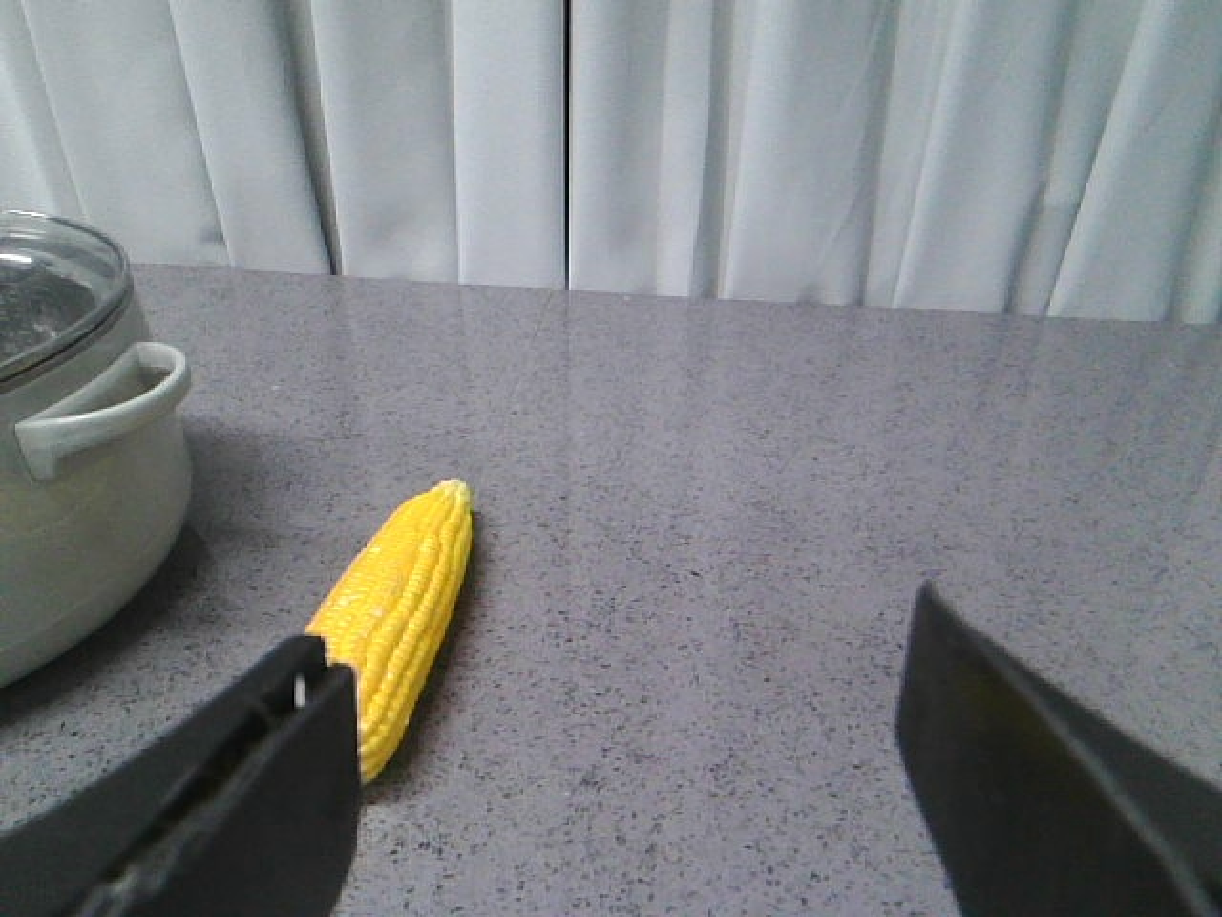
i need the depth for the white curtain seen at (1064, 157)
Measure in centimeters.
About 69.1 cm.
